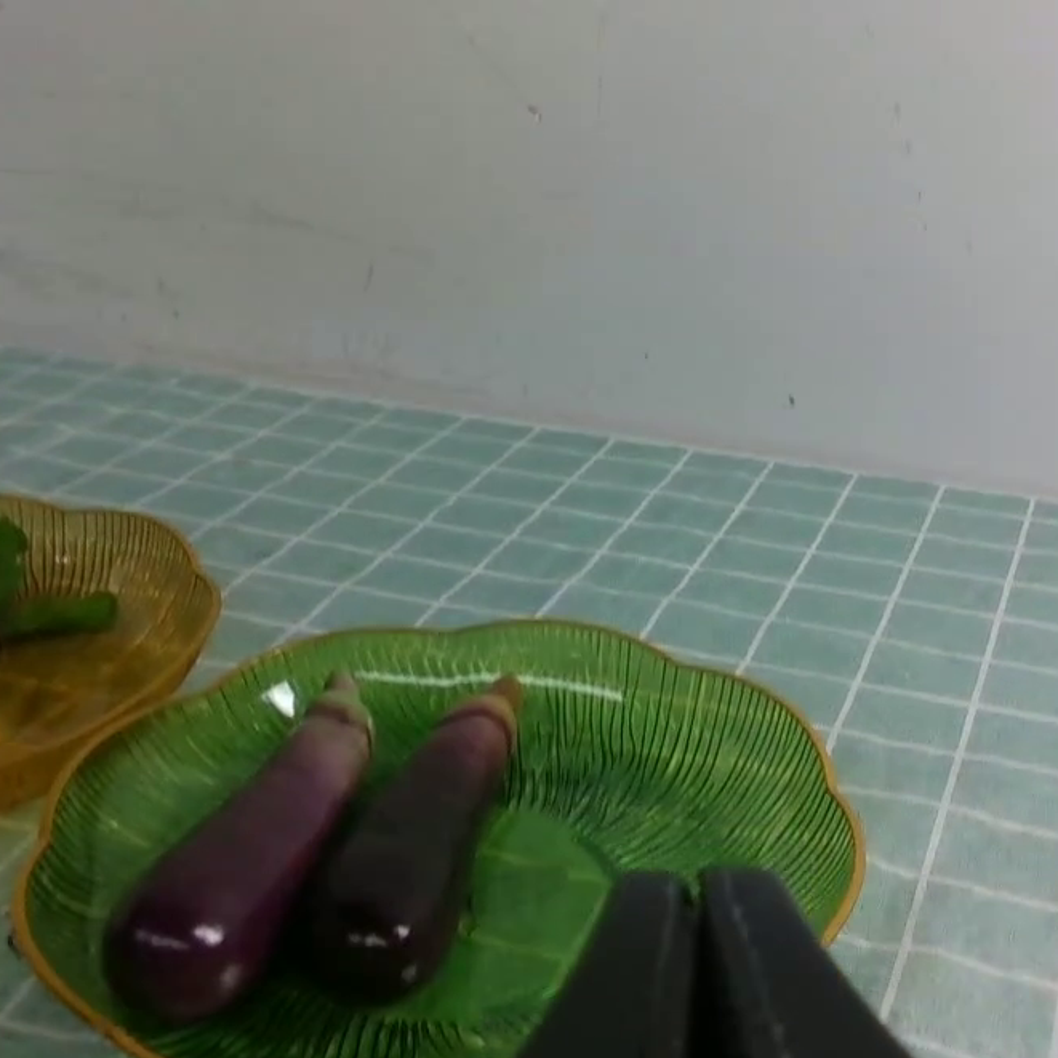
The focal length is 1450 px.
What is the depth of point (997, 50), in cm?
68.9
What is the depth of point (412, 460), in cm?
80.1
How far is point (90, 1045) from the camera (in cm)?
40.5
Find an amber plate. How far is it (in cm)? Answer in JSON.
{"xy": [76, 682], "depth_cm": 57.8}
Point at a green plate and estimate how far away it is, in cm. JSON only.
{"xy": [673, 770], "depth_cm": 52.1}
